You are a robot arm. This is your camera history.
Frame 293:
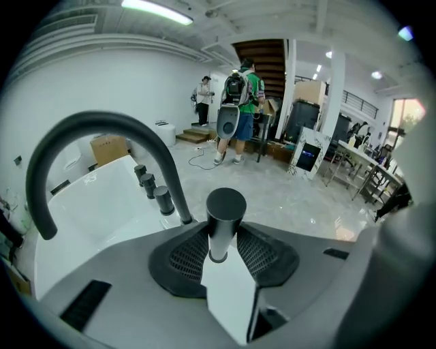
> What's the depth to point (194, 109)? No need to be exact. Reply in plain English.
That's 3.2m.
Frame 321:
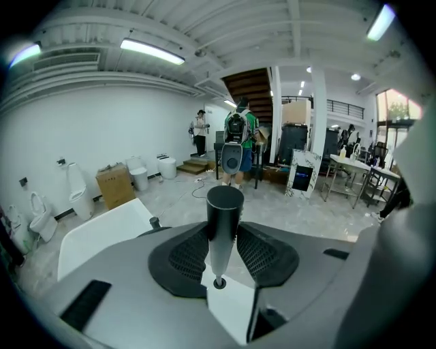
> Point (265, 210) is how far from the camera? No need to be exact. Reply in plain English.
Close to 1.4m.
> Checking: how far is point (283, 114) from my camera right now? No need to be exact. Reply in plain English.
About 3.2m.
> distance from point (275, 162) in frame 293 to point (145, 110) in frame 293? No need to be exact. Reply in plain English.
Estimated: 3.3m.
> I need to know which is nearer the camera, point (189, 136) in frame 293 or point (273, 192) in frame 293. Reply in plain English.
Point (273, 192) in frame 293 is in front.
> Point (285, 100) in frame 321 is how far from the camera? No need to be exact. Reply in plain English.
Estimated at 5.2m.
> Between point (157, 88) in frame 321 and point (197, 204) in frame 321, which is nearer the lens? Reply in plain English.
That's point (197, 204) in frame 321.
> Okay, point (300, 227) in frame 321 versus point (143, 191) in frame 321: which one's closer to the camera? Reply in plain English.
Point (300, 227) in frame 321 sits closer.
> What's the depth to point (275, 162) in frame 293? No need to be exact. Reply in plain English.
Its depth is about 2.0m.
